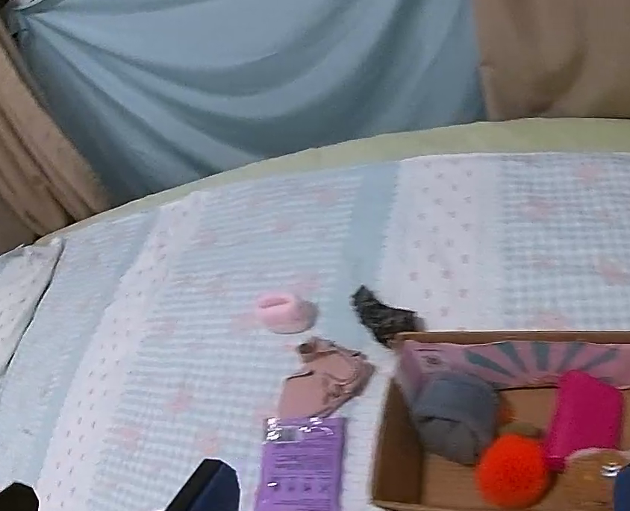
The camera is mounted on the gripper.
Estimate the distance from the camera to the spot at pixel (124, 31). Give it in mm. Tell me briefly. The spot at pixel (124, 31) sits 1028 millimeters from the camera.
I'd like the distance from the camera to the magenta pouch at (584, 416). Give it in mm. Use a full sentence. The camera is separated from the magenta pouch at (584, 416) by 333 millimeters.
Who's farther from the camera here, the black patterned cloth at (384, 314) or the purple packet at (301, 473)? Use a full sentence. Of the black patterned cloth at (384, 314) and the purple packet at (301, 473), the one with the larger depth is the black patterned cloth.
Which has the larger distance to the camera, the spot at pixel (569, 267) or the orange pompom at (510, 469)? Use a full sentence. Of the spot at pixel (569, 267) and the orange pompom at (510, 469), the more remote from the camera is the spot at pixel (569, 267).
Estimate depth: the spot at pixel (116, 442). Give it in mm. Use a full sentence. The spot at pixel (116, 442) lies at roughly 606 millimeters from the camera.
